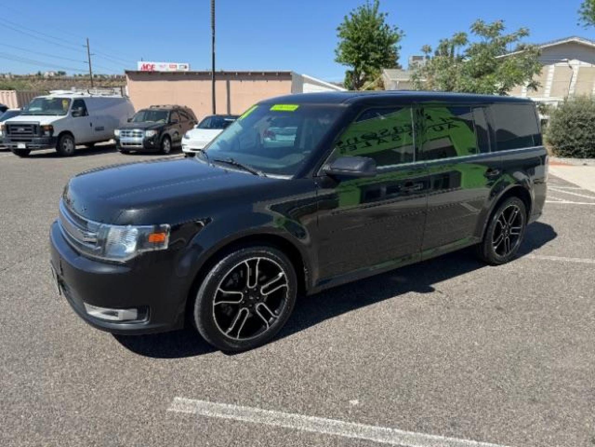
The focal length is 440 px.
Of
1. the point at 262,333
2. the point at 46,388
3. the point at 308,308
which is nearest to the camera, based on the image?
the point at 46,388

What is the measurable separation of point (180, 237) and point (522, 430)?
7.29 ft

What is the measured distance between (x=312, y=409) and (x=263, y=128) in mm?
2390

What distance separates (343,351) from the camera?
314 cm

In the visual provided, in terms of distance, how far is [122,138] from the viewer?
600 inches

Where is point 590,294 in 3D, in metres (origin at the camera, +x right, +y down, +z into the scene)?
(2.78, 0.68, 4.18)

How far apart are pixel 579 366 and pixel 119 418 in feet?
9.75

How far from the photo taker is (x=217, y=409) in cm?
253

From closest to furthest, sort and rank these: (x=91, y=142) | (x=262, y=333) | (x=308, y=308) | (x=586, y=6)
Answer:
(x=262, y=333)
(x=308, y=308)
(x=91, y=142)
(x=586, y=6)

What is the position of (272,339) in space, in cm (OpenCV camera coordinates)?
(-19, 86, 328)

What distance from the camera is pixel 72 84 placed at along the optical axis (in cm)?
7231

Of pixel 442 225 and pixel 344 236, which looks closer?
pixel 344 236

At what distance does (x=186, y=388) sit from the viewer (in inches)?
106

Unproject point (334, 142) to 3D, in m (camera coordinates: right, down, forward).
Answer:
(0.28, -0.61, 3.34)

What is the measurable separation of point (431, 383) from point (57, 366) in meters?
2.43

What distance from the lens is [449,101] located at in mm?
4137

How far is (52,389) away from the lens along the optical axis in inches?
105

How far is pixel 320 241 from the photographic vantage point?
3270mm

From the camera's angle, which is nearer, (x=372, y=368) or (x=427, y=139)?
(x=372, y=368)

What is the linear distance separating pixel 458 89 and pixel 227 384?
1612 cm

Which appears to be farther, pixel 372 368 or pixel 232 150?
pixel 232 150

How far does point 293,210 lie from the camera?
308cm

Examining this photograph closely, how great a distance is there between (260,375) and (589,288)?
3.46m
